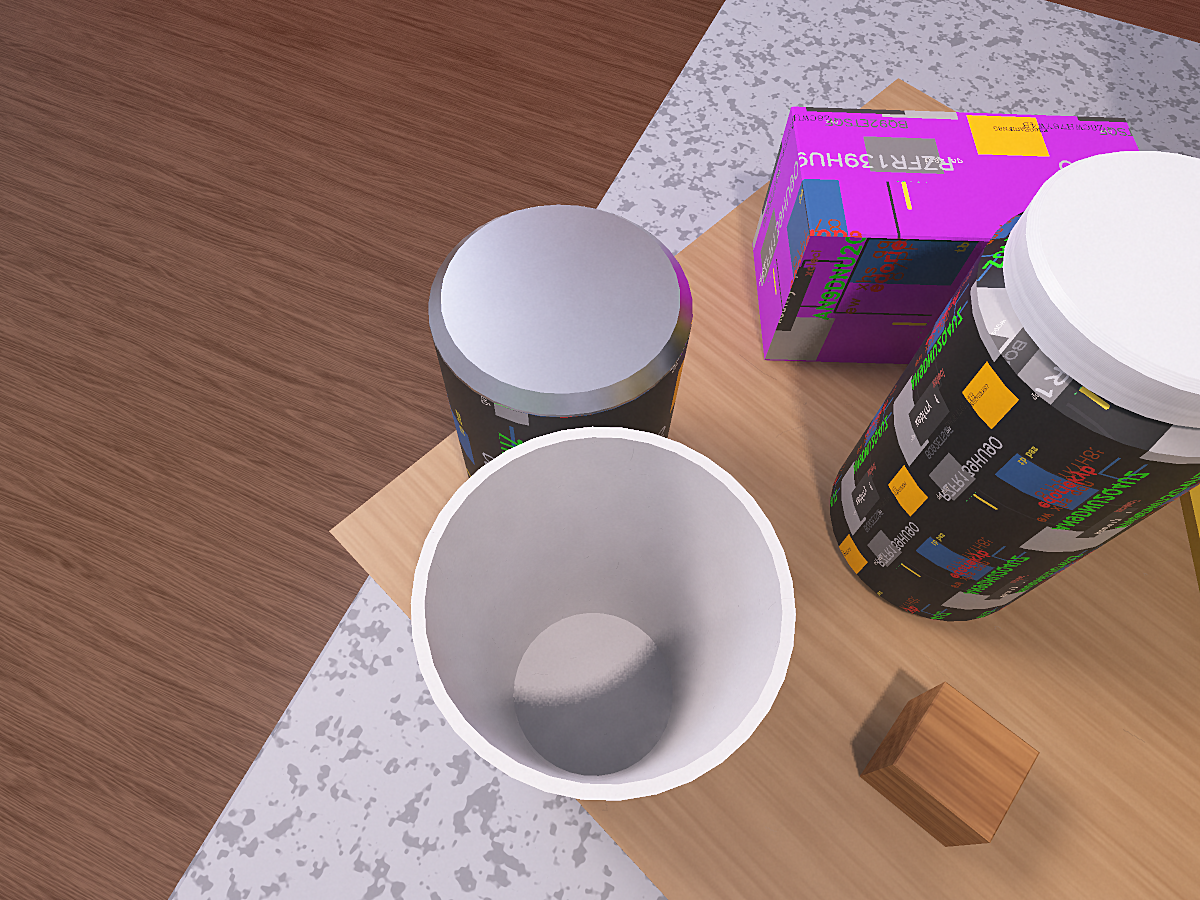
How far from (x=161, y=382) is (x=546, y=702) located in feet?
3.307

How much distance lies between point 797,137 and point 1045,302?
0.155 m

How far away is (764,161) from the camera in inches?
15.93

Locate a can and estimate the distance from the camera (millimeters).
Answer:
(558, 328), 215 millimeters

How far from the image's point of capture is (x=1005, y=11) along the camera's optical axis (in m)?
0.470

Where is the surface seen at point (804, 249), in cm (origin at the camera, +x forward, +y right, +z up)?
(28.5, 7.3, 7.2)

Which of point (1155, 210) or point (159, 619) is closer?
point (1155, 210)

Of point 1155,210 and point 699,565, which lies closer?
point 1155,210

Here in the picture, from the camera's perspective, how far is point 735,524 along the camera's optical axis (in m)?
0.199

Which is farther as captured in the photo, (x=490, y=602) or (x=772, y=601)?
(x=490, y=602)

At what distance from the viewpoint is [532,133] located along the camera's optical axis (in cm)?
133.1

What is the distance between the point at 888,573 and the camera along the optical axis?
27.6cm

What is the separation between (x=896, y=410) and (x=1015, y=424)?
0.053 m

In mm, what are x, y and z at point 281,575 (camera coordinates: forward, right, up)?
(957, -382, -150)

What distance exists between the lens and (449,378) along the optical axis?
0.220 meters

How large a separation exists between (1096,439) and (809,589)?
134mm

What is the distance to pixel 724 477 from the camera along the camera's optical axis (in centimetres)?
19.5

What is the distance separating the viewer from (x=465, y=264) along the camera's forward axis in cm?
22.4

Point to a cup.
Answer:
[603, 613]
